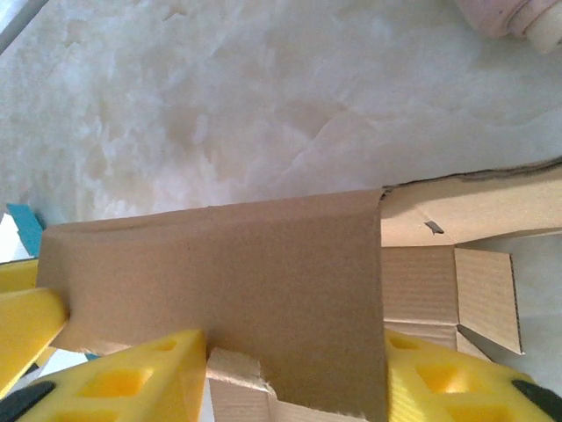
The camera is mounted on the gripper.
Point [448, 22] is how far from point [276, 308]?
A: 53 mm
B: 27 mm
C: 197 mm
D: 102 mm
C
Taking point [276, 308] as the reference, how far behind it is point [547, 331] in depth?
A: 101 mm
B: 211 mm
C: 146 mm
A
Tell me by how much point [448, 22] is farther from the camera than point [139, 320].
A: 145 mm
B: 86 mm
B
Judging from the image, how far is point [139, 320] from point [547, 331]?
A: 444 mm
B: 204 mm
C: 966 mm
B
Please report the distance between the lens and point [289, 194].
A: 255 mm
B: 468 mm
A
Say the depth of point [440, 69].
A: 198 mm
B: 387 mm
A
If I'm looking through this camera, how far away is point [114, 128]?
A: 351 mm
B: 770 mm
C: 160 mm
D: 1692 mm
A
